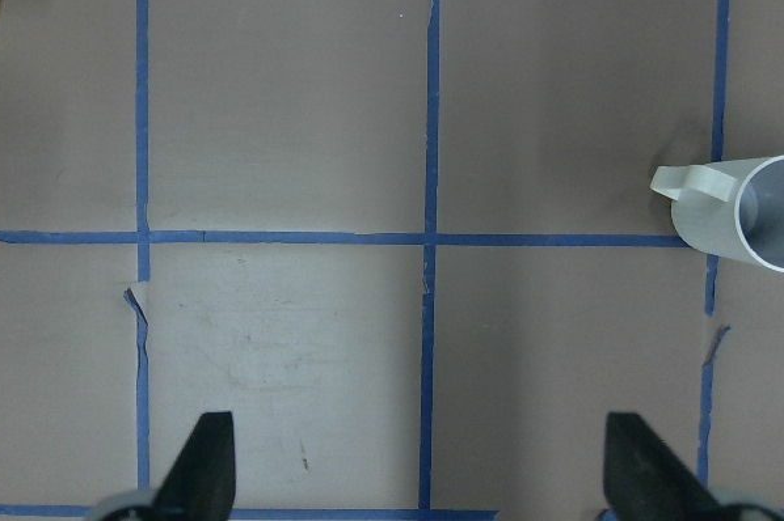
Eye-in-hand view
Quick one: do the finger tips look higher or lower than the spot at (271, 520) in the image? higher
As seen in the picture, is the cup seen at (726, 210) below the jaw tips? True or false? false
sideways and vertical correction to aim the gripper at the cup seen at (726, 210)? right 23.6 cm, up 2.7 cm
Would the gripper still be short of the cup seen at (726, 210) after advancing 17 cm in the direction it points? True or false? true
